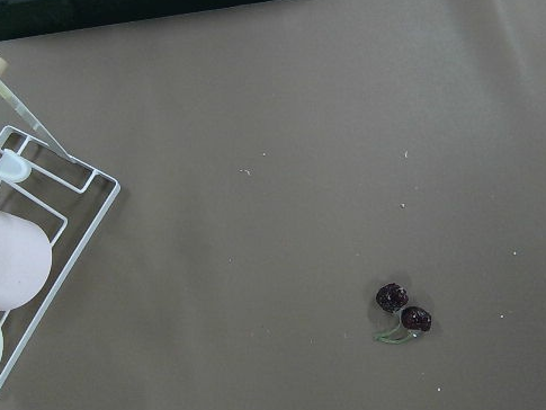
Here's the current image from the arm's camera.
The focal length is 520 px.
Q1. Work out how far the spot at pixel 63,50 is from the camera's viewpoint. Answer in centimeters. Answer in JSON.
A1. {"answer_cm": 55.2}

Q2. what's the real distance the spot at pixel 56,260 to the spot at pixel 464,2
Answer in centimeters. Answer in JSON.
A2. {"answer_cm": 51.8}

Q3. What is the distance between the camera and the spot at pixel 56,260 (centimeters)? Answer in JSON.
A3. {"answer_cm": 49.1}

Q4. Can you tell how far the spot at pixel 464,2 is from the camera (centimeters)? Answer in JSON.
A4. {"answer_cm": 60.2}

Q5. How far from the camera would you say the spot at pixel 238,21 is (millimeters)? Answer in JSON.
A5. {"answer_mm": 576}

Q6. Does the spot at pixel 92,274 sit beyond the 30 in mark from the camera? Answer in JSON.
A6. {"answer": false}

